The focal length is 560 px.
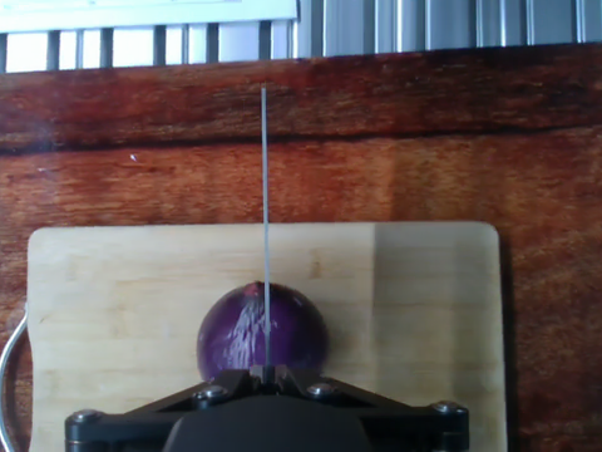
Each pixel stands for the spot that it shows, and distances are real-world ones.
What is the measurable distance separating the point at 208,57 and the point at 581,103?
0.935 ft

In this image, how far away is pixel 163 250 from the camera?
1.312ft

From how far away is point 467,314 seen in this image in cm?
40.9

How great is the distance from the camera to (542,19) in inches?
17.45

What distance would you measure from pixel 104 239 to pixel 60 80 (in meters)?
0.127

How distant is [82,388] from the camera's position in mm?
392

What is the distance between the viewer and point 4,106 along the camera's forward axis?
41.7cm

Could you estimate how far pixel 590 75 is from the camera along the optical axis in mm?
442

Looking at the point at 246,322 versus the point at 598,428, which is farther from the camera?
the point at 598,428

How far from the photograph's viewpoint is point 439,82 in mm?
436

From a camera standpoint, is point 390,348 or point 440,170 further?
point 440,170

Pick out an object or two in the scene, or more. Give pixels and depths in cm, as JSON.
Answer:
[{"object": "bamboo cutting board", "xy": [400, 314], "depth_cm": 40.6}, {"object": "red onion", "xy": [260, 333], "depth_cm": 33.2}]

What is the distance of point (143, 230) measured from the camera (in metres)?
0.400

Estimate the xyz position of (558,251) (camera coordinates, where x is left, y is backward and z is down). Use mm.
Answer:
(-192, -433, 19)

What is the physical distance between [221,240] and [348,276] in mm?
94

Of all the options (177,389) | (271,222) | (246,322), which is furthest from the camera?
(271,222)

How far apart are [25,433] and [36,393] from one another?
3.8 centimetres

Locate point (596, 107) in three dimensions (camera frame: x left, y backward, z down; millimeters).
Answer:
(-224, -441, -90)
